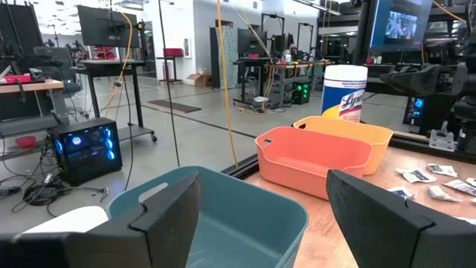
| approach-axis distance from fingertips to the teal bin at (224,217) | 19cm |
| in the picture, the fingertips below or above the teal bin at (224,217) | above |
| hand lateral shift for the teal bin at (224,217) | 3cm to the left |
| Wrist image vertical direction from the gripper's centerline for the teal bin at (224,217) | down |
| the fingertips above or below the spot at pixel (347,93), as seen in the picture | below |
